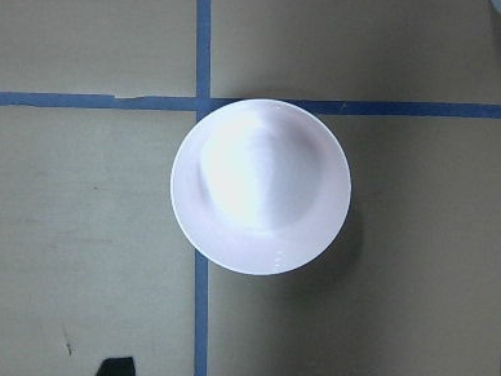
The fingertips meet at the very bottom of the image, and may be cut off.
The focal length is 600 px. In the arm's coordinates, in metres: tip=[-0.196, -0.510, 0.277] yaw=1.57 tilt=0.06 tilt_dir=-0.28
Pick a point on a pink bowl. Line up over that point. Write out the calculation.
Pink bowl: pixel (261, 186)
Going straight down, the gripper lands at: (292, 168)
Offset right in the image ≈ -0.022 m
Offset up in the image ≈ -0.014 m
Image right, in the arm's axes = (cos(yaw), sin(yaw)) = (cos(1.57), sin(1.57)) = (0.001, 1.000)
Image up, in the arm's axes = (-sin(yaw), cos(yaw)) = (-1.000, 0.001)
Move = offset right × image right + offset up × image up = -0.022 × (0.001, 1.000) + (-0.014) × (-1.000, 0.001) = (0.014, -0.022) m
Target = tip + move = (-0.196, -0.510) + (0.014, -0.022) = (-0.182, -0.532) m
Length of the move = √(0.014² + (-0.022)²) = 0.026 m
Lined up before the move (within 0.02 m)? 0.026 ≥ 0.02, so no
